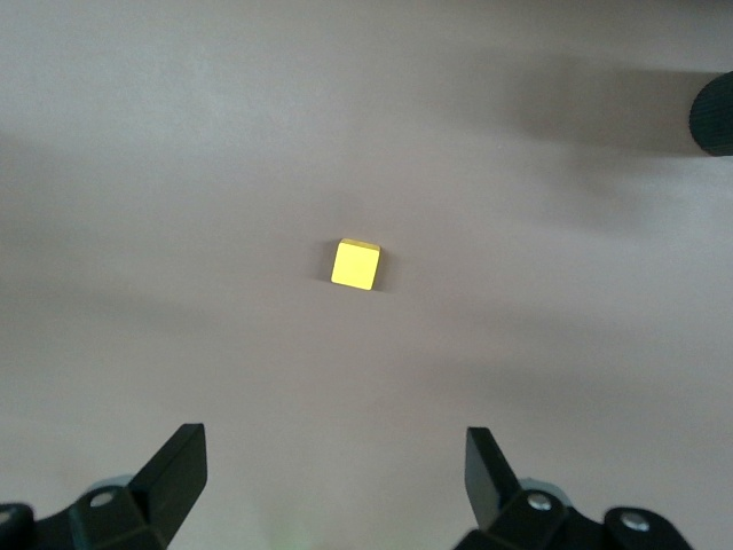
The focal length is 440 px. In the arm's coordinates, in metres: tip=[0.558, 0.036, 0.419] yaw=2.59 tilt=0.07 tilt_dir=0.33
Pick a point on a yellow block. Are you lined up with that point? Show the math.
Yellow block: at (357, 258)
Going straight down, the gripper lands at: (371, 274)
Gap right in the image ≈ -0.015 m
Gap up in the image ≈ 0.019 m
Image right, in the arm's axes = (cos(yaw), sin(yaw)) = (cos(2.59), sin(2.59)) = (-0.852, 0.524)
Image up, in the arm's axes = (-sin(yaw), cos(yaw)) = (-0.524, -0.852)
Move = gap right · image right + gap up · image up = -0.015 · (-0.852, 0.524) + 0.019 · (-0.524, -0.852) = (0.003, -0.024) m
Target = tip + move = (0.558, 0.036) + (0.003, -0.024) = (0.561, 0.012) m
Distance to move = √(0.003² + (-0.024)²) = 0.024 m
Lined up (within 0.02 m)? 0.024 ≥ 0.02, so no
